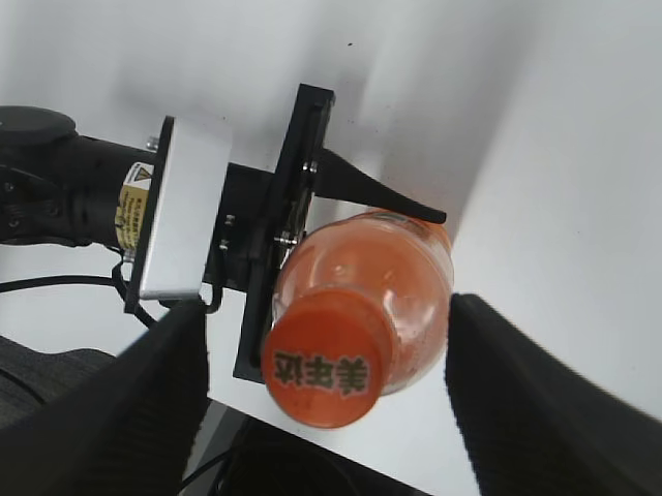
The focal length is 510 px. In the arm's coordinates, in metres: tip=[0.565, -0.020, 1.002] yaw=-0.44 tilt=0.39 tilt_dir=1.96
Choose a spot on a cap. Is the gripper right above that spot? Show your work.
Cap: pixel (327, 353)
Spot straight below the gripper: (328, 336)
Gap right in the image ≈ 0.002 m
Gap up in the image ≈ 0.000 m
Image right, in the arm's axes = (cos(yaw), sin(yaw)) = (cos(-0.44), sin(-0.44)) = (0.905, -0.426)
Image up, in the arm's axes = (-sin(yaw), cos(yaw)) = (0.426, 0.905)
Move = gap right * image right + gap up * image up = 0.002 * (0.905, -0.426) + 0.000 * (0.426, 0.905) = (0.002, -0.001) m
New position = tip + move = (0.565, -0.020) + (0.002, -0.001) = (0.567, -0.021) m
Distance to move = sqrt(0.002^2 + (-0.001)^2) = 0.002 m
Lined up (within 0.02 m)? 0.002 < 0.02, so yes
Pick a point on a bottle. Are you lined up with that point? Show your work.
Bottle: pixel (362, 295)
Spot straight below the gripper: (328, 336)
Gap right in the image ≈ 0.006 m
Gap up in the image ≈ 0.008 m
Image right, in the arm's axes = (cos(yaw), sin(yaw)) = (cos(-0.44), sin(-0.44)) = (0.905, -0.426)
Image up, in the arm's axes = (-sin(yaw), cos(yaw)) = (0.426, 0.905)
Move = gap right * image right + gap up * image up = 0.006 * (0.905, -0.426) + 0.008 * (0.426, 0.905) = (0.009, 0.005) m
New position = tip + move = (0.565, -0.020) + (0.009, 0.005) = (0.574, -0.015) m
Distance to move = sqrt(0.009^2 + 0.005^2) = 0.010 m
Lined up (within 0.02 m)? 0.010 < 0.02, so yes
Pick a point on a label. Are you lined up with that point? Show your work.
Label: pixel (131, 202)
Spot straight below the gripper: (328, 336)
Gap right in the image ≈ -0.129 m
Gap up in the image ≈ 0.019 m
Image right, in the arm's axes = (cos(yaw), sin(yaw)) = (cos(-0.44), sin(-0.44)) = (0.905, -0.426)
Image up, in the arm's axes = (-sin(yaw), cos(yaw)) = (0.426, 0.905)
Move = gap right * image right + gap up * image up = -0.129 * (0.905, -0.426) + 0.019 * (0.426, 0.905) = (-0.109, 0.072) m
New position = tip + move = (0.565, -0.020) + (-0.109, 0.072) = (0.456, 0.052) m
Distance to move = sqrt((-0.109)^2 + 0.072^2) = 0.131 m
Lined up (within 0.02 m)? 0.131 >= 0.02, so no
